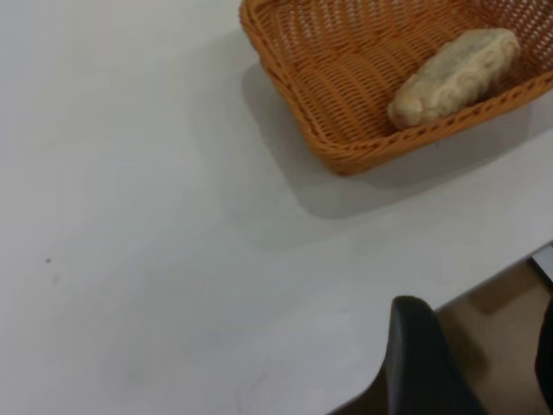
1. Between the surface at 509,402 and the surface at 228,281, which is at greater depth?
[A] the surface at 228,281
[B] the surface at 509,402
[B] the surface at 509,402
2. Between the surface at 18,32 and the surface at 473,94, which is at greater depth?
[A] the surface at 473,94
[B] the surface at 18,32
[B] the surface at 18,32
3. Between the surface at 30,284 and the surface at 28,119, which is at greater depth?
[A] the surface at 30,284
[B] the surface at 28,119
[B] the surface at 28,119
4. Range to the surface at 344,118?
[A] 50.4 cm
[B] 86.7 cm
[A] 50.4 cm
